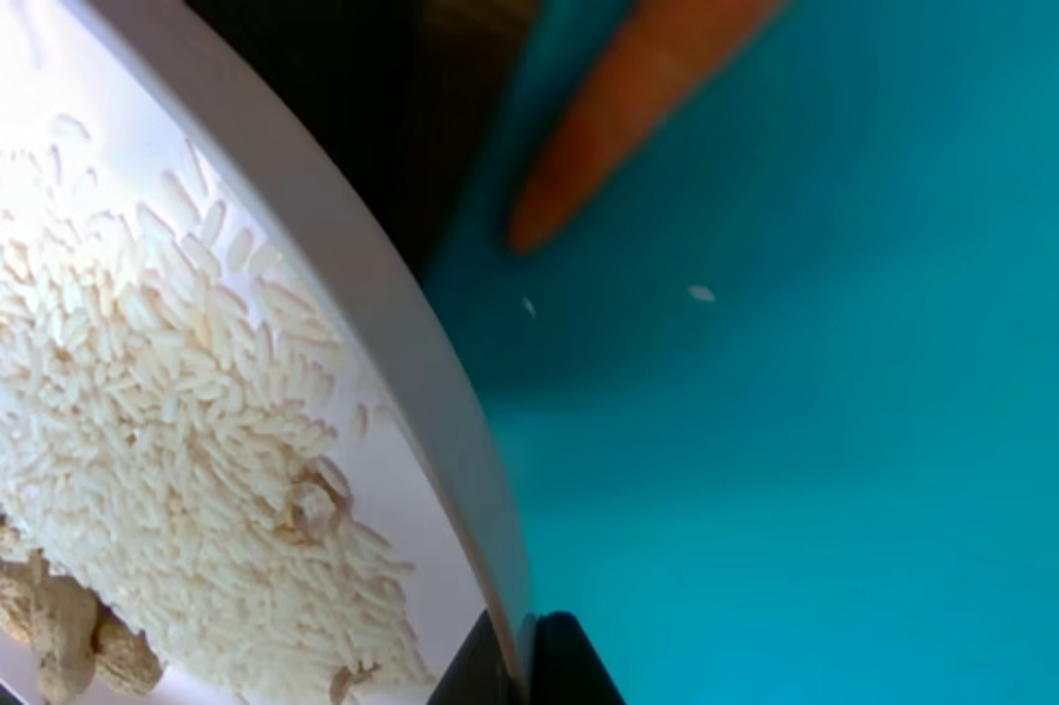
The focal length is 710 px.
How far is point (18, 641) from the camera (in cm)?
14.4
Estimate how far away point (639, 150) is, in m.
0.17
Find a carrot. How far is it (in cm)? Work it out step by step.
Pixel: (680, 40)
Edge pixels: (593, 70), (651, 128)
Apparent size = √((651 - 593)² + (128 - 70)²) = 82 px
True size ≈ 1.9 cm
Depth = focal length × true size / apparent size = 710 × 1.9 / 82 = 16.5 cm
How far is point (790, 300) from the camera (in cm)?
17.7
